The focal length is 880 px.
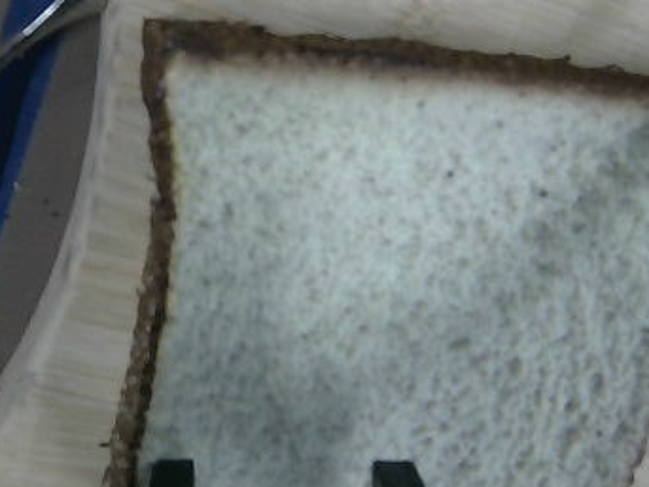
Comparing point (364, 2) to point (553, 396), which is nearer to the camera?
point (364, 2)

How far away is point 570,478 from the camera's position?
18.4cm

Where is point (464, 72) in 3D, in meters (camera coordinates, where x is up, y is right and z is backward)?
(0.027, 0.022, -0.143)

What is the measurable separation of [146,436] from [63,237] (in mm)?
40

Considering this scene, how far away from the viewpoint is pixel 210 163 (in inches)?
5.18

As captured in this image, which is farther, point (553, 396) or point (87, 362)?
point (553, 396)

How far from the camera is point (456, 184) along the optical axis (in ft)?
0.49

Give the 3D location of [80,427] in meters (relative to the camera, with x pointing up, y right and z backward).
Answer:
(-0.034, -0.044, -0.159)

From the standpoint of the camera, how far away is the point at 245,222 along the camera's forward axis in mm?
137

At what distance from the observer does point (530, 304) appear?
0.17 m

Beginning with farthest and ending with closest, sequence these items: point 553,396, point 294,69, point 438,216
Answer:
1. point 553,396
2. point 438,216
3. point 294,69

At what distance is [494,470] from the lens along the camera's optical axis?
17.8cm

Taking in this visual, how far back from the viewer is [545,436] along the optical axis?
0.18 m

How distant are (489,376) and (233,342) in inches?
2.05

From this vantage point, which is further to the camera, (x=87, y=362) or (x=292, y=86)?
(x=87, y=362)

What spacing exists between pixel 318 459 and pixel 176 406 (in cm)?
3.0

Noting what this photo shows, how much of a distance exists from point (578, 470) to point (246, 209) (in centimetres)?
9.2

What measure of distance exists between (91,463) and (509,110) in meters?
0.10

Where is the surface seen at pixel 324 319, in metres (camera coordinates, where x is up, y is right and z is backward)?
(-0.013, 0.000, -0.150)

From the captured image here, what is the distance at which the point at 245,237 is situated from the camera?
138 millimetres

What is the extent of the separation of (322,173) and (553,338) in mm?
59

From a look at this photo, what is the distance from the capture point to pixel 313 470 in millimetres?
161

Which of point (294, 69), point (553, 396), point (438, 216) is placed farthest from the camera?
point (553, 396)
